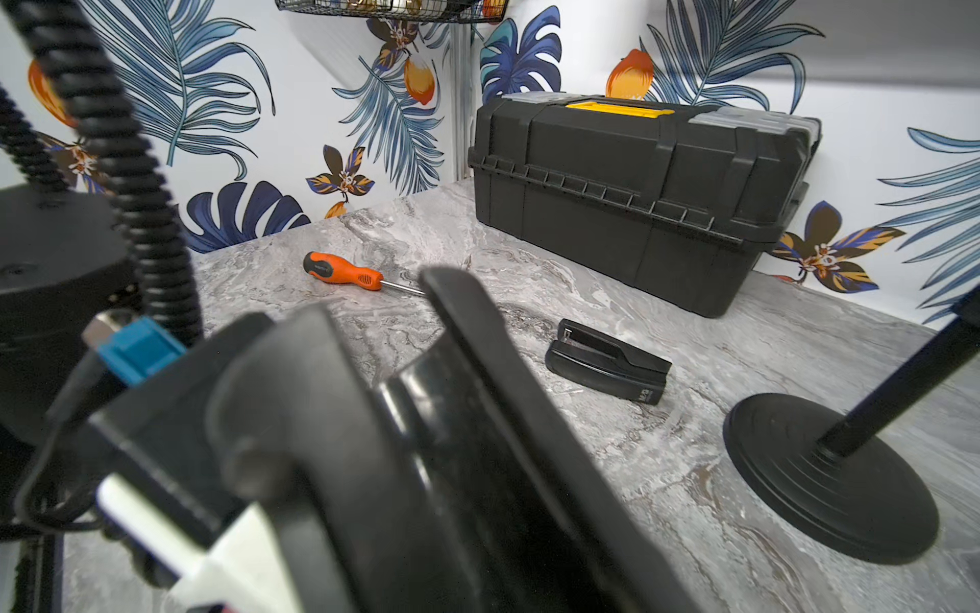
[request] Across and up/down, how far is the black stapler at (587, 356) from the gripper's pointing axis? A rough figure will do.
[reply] 10 cm to the right; 10 cm down.
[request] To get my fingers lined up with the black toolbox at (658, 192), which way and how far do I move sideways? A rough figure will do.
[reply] 20 cm to the right.
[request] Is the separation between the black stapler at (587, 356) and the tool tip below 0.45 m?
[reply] Yes.
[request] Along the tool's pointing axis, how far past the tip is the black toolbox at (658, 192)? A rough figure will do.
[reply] 32 cm.
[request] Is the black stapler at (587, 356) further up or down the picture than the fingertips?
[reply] Up.
